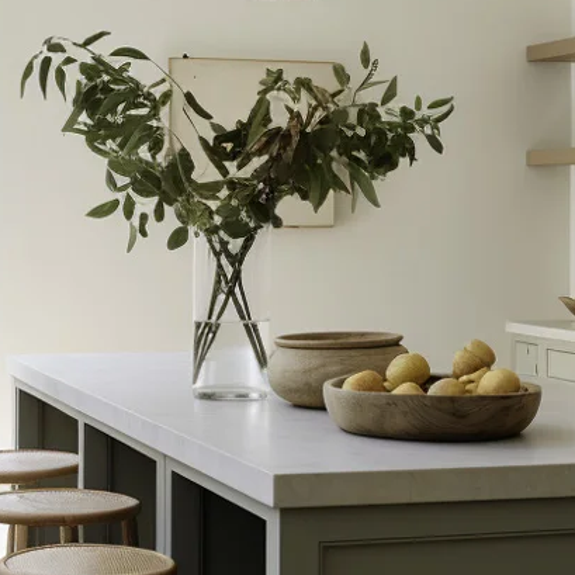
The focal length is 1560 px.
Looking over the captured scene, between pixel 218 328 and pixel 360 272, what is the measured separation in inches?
119

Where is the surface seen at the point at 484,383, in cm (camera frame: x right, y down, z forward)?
(32, 16, 255)

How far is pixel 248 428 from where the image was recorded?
2.73 metres

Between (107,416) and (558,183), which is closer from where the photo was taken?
(107,416)

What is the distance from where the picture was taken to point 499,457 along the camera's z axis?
7.80 ft

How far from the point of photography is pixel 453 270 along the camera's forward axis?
6.22m

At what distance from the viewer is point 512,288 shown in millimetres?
6296

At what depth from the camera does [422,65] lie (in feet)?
20.2

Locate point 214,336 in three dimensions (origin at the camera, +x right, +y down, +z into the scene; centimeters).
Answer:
(-15, 10, 313)

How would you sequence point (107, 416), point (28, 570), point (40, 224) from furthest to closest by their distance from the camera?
point (40, 224), point (107, 416), point (28, 570)

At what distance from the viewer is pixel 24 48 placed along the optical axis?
18.5ft

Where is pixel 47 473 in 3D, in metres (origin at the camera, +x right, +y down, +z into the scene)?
(-0.55, 0.43, 3.60)

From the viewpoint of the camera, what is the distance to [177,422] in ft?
9.27

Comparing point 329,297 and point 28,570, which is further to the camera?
point 329,297

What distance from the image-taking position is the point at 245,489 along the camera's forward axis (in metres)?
2.30

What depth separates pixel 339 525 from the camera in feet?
7.42

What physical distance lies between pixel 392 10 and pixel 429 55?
231 mm

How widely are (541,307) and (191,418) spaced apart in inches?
144

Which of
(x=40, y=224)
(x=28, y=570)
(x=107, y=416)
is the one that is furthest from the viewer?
(x=40, y=224)

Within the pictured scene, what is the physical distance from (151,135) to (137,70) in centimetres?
277

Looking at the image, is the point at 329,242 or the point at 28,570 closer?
the point at 28,570

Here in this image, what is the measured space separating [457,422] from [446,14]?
3.92m

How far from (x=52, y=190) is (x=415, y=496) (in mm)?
3661
